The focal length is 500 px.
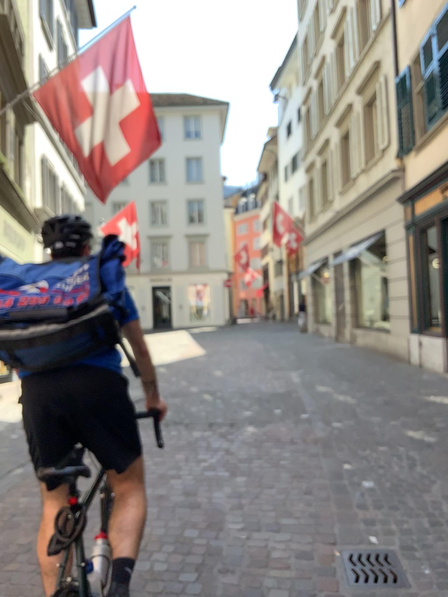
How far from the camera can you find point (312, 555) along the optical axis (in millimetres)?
2867

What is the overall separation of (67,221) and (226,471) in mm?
2759

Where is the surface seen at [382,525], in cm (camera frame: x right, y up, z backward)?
(100, -145, -321)

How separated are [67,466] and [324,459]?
10.6 feet

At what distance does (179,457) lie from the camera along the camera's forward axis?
4.56 metres

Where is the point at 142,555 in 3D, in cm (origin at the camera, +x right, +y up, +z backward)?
(-47, -148, -289)

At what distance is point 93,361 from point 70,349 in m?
0.13

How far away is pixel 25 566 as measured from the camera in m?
2.83

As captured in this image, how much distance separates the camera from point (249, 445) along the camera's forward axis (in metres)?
4.84

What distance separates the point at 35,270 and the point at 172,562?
188 centimetres

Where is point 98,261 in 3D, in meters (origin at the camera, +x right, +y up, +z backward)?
(-0.45, 0.13, -1.79)

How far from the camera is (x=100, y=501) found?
1641 millimetres

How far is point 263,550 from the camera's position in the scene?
2.92 m

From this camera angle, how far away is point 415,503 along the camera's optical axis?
350cm

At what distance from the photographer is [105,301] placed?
1752mm

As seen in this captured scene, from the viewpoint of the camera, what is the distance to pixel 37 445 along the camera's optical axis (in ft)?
5.61
